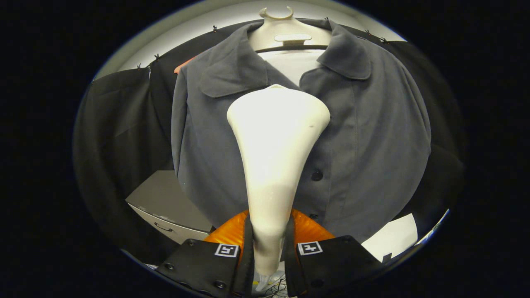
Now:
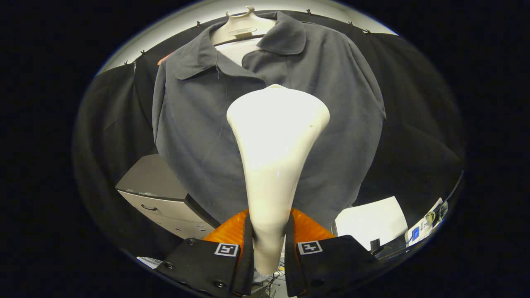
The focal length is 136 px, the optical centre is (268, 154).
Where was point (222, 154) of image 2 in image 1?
hidden
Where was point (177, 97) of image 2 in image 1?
[205, 119]
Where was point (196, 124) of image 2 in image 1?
[234, 160]
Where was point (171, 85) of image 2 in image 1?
[195, 102]
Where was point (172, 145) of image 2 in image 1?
[200, 180]
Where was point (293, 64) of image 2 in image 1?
[360, 92]
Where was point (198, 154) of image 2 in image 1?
[233, 194]
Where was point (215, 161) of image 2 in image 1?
hidden
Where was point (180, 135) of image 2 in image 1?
[210, 171]
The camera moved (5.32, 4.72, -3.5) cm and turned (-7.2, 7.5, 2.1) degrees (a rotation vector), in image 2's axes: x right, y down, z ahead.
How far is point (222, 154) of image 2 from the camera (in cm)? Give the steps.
Match in image 1: hidden, so can't triangulate
Depth by eye ≈ 23.0 cm
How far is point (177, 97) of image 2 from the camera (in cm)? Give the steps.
Match in image 1: (205, 119)
Lens distortion: too large to triangulate
Depth by eye ≈ 17.1 cm
